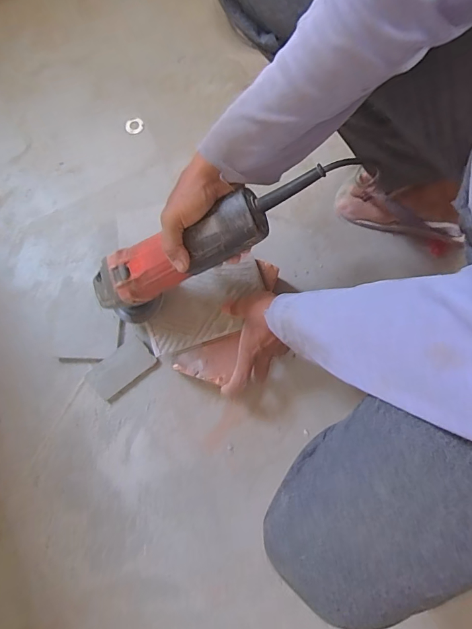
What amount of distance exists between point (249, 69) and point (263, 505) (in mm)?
698

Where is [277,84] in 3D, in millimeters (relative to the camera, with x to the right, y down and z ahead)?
(35, -192, 324)

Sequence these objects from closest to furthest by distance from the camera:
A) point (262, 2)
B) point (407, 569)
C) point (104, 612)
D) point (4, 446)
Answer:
1. point (407, 569)
2. point (262, 2)
3. point (104, 612)
4. point (4, 446)

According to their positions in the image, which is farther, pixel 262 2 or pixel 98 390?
pixel 98 390

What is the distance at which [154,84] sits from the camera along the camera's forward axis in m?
0.670

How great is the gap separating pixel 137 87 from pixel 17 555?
29.08 inches

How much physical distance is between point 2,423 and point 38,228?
29.8 cm

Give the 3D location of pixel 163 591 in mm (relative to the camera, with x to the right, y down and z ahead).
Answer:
(-94, 362, 506)

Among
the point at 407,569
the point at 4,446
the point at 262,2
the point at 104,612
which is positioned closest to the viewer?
the point at 407,569

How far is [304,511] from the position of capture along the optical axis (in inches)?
10.99

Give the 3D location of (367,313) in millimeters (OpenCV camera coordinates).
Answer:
(109, -1, 322)

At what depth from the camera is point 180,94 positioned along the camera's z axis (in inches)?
26.37

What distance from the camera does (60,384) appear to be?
0.561 m

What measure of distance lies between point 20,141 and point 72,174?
0.104m

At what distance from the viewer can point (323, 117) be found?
35.0 cm

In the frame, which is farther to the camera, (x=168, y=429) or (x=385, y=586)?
(x=168, y=429)

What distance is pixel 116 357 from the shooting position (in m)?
0.560

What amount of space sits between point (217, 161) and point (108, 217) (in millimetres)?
306

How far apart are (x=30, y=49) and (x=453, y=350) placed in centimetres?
81.4

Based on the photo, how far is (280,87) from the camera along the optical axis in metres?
0.324

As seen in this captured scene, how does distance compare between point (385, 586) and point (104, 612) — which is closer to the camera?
point (385, 586)

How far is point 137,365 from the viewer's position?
0.561 metres

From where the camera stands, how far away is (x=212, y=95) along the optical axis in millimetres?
669
